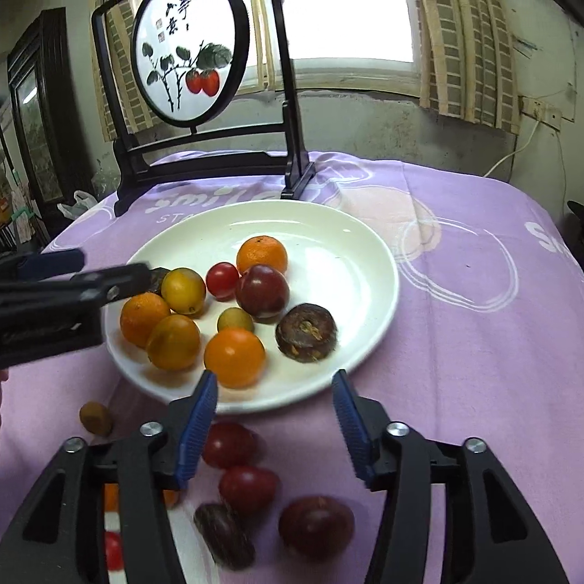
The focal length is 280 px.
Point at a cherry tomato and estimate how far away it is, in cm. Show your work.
Position in the image: (223, 276)
Opposite edges: (215, 298), (227, 262)
Size in the image = √((227 − 215)² + (298 − 262)²) = 38 px
True size ≈ 3.1 cm
Depth = focal length × true size ÷ size in the image = 280 × 3.1 ÷ 38 = 22.8 cm
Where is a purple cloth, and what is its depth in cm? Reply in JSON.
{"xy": [497, 347], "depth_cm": 16.9}
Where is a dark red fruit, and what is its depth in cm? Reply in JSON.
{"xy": [248, 489], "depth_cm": 11.9}
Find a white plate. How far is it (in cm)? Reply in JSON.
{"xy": [342, 268], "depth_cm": 25.1}
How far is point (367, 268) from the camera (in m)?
0.236
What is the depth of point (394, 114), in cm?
71.5
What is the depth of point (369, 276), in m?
0.230
